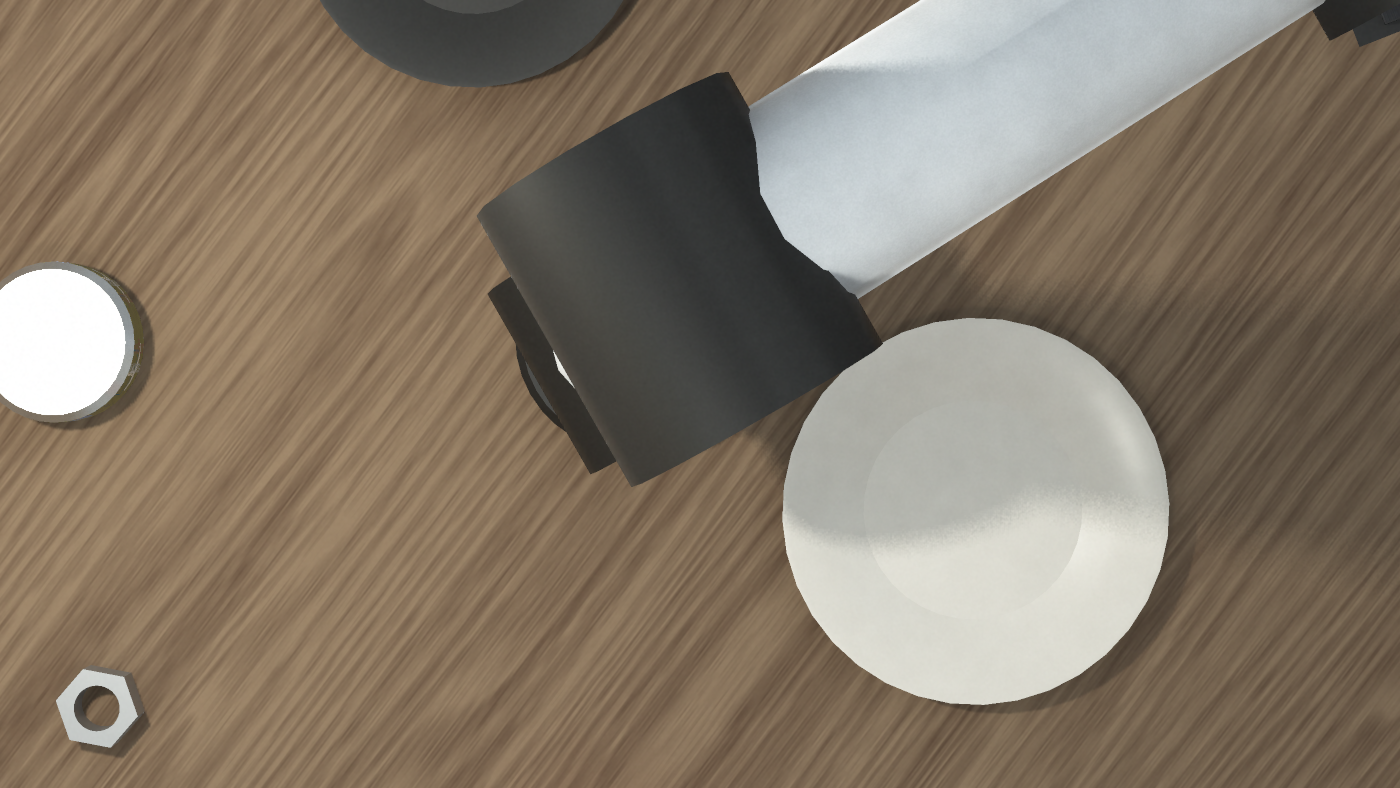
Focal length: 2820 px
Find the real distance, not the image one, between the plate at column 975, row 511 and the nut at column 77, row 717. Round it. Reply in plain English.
Approximately 49 centimetres.
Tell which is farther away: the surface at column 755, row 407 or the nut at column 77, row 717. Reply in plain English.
That's the nut at column 77, row 717.
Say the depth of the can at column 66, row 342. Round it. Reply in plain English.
Roughly 148 centimetres from the viewpoint.
